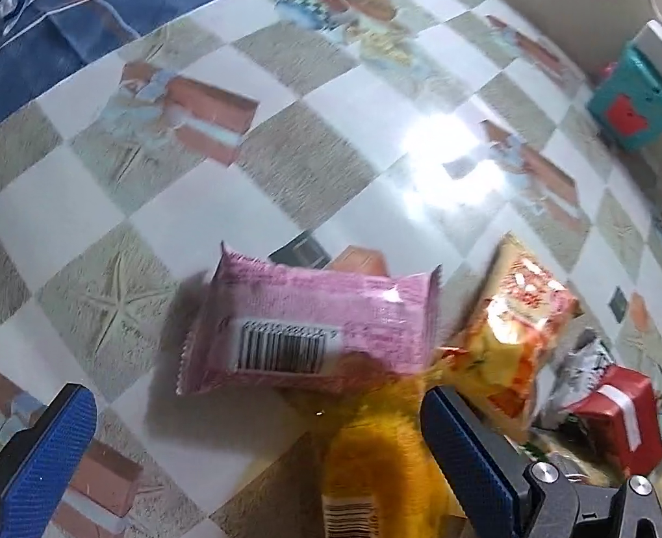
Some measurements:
I'm trying to figure out how much farther back the orange chip bag @ (511, 336) is than the pink packet @ (310, 330). Any idea?
About 2.4 centimetres
So how far away from us is the point at (83, 122) in this picture?
About 18.5 centimetres
How far is the point at (47, 45) from me, looking through this camera?
About 19.6 centimetres
Please compare the checked tablecloth @ (76, 232) and the yellow packet @ (381, 505) and say which is nearer to the camera.
The yellow packet
What distance is there between the checked tablecloth @ (76, 232) and the yellow packet @ (381, 505)?
About 18.2 centimetres
Which is nearer in depth, the point at (538, 119) or the point at (519, 351)?
The point at (519, 351)
What's the straight distance from the pink packet @ (310, 330) over to the orange chip bag @ (511, 336)?
About 9.5 centimetres
Estimate how far from the lens the point at (304, 307) is.
About 14.7 centimetres
